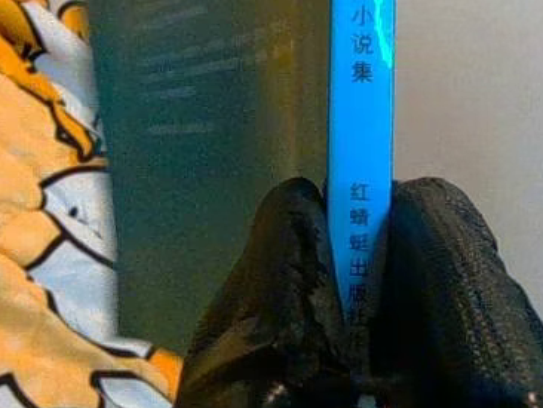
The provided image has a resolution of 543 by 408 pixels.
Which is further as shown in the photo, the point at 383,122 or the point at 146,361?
the point at 146,361

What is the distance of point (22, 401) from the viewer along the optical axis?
1.095 feet

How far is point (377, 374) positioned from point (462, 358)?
19 millimetres

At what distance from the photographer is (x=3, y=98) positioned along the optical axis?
0.428 meters

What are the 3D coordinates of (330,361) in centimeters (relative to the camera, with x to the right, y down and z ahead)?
(0.6, 1.7, 6.6)

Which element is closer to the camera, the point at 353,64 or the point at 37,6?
the point at 353,64

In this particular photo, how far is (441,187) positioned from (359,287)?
0.018 meters

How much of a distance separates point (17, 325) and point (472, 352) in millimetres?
336

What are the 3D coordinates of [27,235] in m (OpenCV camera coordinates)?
(-0.154, 0.019, 0.392)

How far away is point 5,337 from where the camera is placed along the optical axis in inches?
13.41

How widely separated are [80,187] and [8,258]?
0.361 ft

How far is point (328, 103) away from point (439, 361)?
0.118 feet

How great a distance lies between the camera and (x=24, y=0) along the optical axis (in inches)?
18.97

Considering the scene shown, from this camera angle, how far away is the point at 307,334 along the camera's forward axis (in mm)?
65

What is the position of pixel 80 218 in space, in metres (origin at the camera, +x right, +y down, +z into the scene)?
(-0.141, 0.010, 0.454)

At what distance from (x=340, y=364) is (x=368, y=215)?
2.3cm

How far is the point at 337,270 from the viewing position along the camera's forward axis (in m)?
0.082

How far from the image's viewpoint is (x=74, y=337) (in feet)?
1.280

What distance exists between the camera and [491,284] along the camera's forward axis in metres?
0.067

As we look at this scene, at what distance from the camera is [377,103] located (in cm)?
8.0

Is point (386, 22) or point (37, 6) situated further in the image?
point (37, 6)
